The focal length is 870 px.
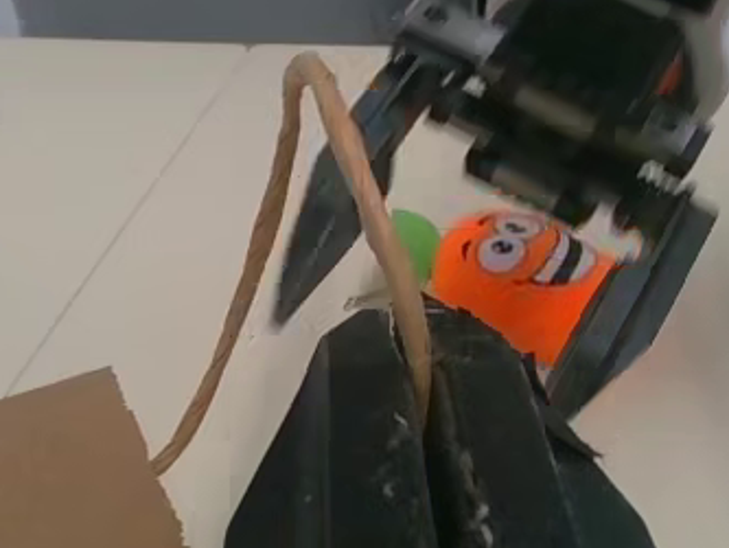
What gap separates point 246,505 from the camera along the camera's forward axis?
0.222 feet

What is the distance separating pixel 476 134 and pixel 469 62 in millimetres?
23

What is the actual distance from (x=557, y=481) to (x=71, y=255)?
40.9 centimetres

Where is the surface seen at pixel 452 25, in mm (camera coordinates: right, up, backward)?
(20, 56, -195)

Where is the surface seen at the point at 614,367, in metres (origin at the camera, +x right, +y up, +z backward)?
(0.052, -0.020, -0.184)

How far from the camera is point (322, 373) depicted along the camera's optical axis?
74 millimetres

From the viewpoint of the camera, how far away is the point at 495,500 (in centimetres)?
6.1

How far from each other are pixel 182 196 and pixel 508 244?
0.676 ft

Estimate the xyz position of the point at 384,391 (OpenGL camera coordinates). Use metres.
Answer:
(0.002, -0.009, -0.070)

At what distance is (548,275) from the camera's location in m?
0.343

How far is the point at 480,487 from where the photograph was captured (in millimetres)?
62

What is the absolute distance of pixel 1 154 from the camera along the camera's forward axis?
0.530 metres

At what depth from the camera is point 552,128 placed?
0.644ft

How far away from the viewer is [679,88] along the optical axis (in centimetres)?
18.8

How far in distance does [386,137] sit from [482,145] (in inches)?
1.05

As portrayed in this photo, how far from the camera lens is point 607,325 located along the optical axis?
0.187 metres
